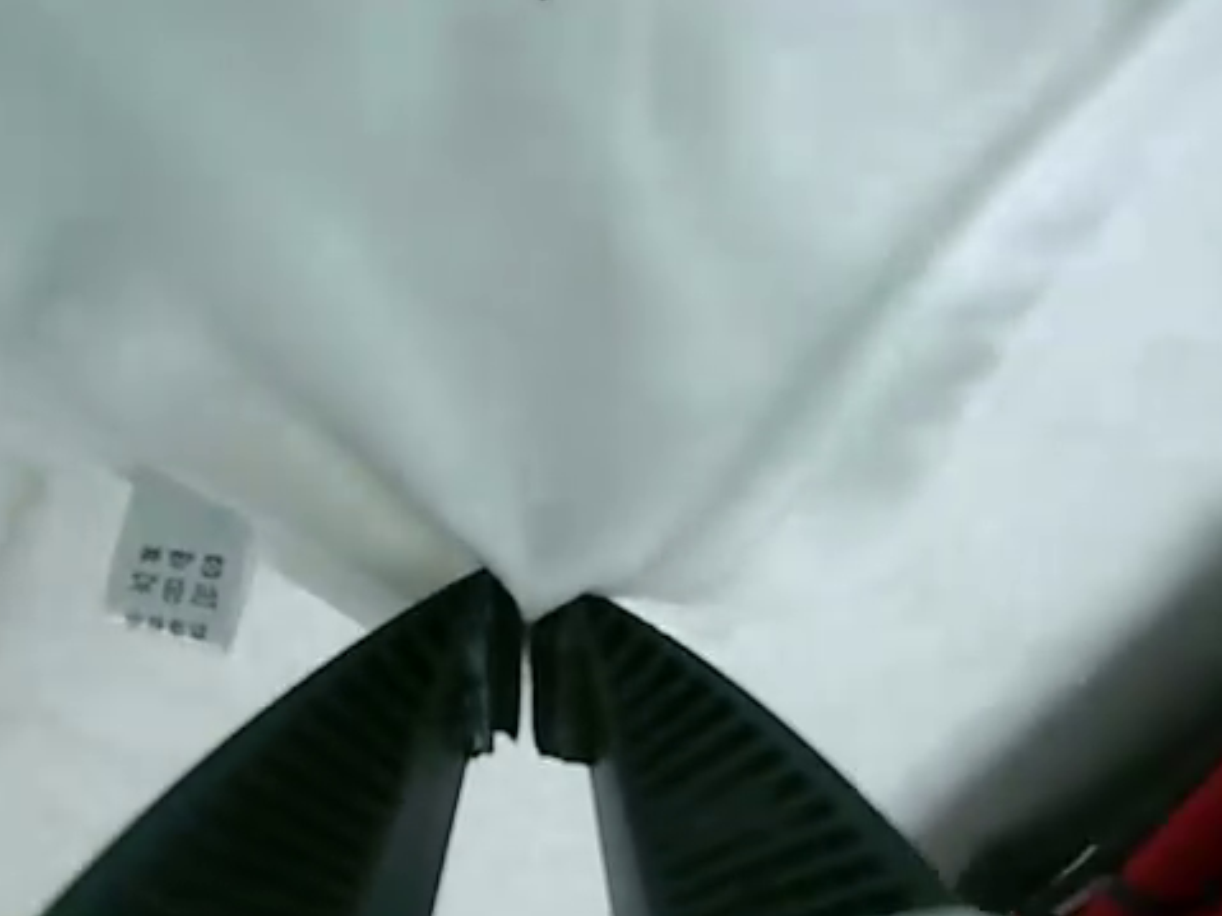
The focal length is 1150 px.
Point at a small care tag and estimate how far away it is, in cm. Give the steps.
Position in the image: (182, 562)
Edge pixels: (117, 543), (248, 576)
Span in pixels = √((248 - 117)² + (576 - 543)²) = 135 px
Real span ≈ 2.0 cm
Distance = focal length · real span / span in pixels = 1150 · 2.0 / 135 = 17.0 cm
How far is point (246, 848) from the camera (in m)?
0.089
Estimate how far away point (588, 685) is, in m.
0.118
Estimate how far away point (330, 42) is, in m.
0.151
